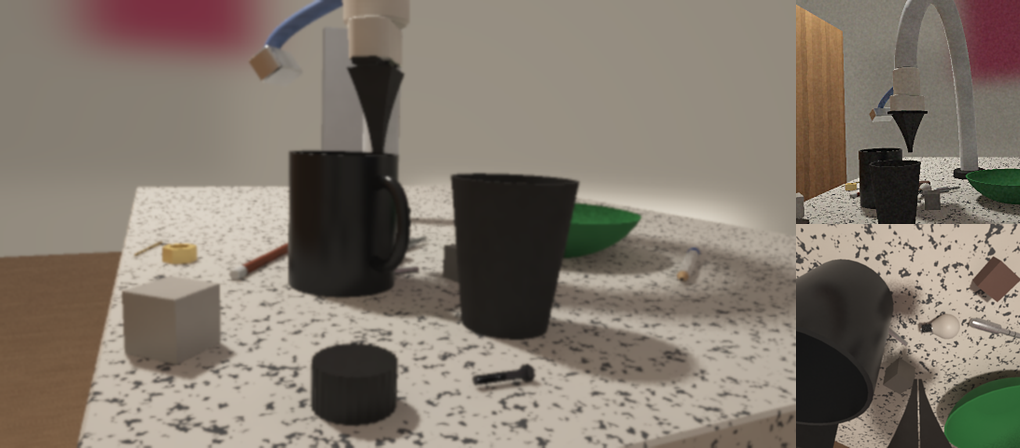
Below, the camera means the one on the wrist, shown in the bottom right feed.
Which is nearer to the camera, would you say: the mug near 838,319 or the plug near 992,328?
The mug.
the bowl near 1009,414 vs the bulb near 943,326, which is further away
The bowl.
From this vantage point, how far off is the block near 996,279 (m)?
0.142 metres.
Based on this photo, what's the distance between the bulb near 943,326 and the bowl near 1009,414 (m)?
0.237 metres.
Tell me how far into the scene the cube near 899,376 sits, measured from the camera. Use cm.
20.4 centimetres.
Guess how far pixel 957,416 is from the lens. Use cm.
27.1 centimetres.
